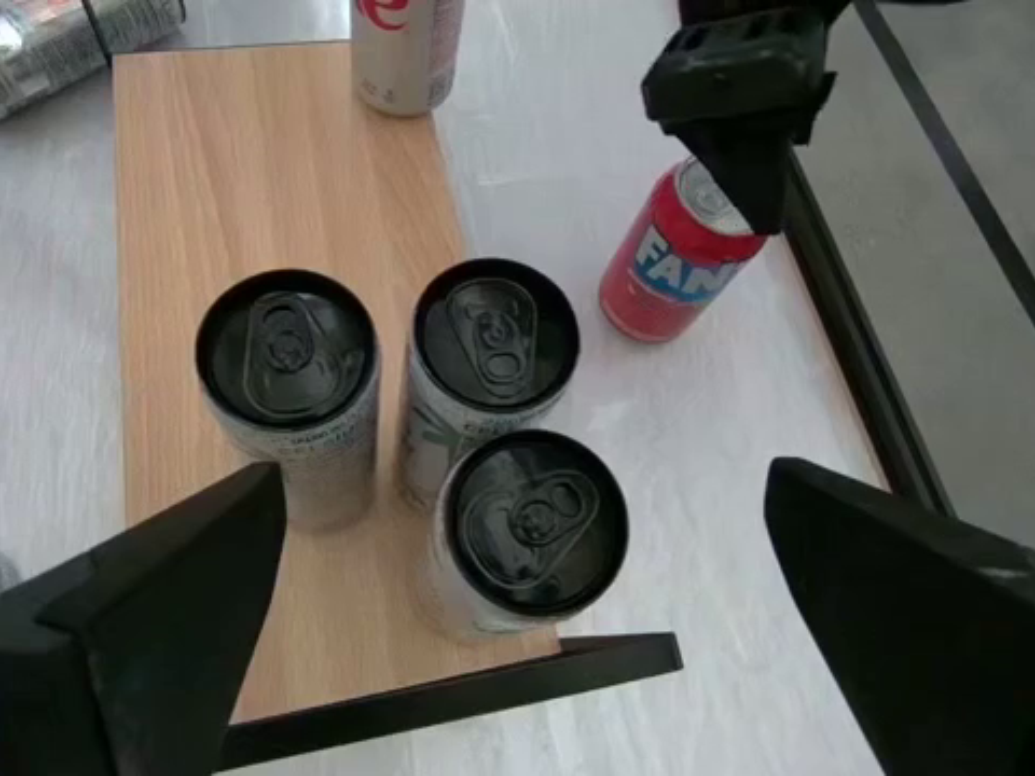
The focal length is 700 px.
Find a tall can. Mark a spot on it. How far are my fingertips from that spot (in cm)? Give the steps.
Where the fingertips would meet: at (528, 506), depth: about 10.9 cm
Tall can: at (688, 246), depth: about 36.0 cm
Ahead = object depth - fingertip depth = 36.0 - 10.9 = 25.1 cm
Right of the fingertips: about 10.7 cm
Down from the fingertips: about -9.1 cm
Straight-line distance = sqrt(ahead^2 + right^2 + down^2) = sqrt(25.1^2 + 10.7^2 + (-9.1)^2) = 28.8 cm
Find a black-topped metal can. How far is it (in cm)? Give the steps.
Pixel: (531, 518)
Opposite edges: (496, 441), (541, 623)
Apparent size = sqrt((541 - 496)^2 + (623 - 441)^2) = 187 px
Physical size: about 5.3 cm
Depth = focal length * physical size / apparent size = 700 * 5.3 / 187 = 19.8 cm
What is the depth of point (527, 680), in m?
0.37
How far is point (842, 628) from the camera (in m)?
0.09
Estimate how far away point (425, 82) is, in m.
0.42
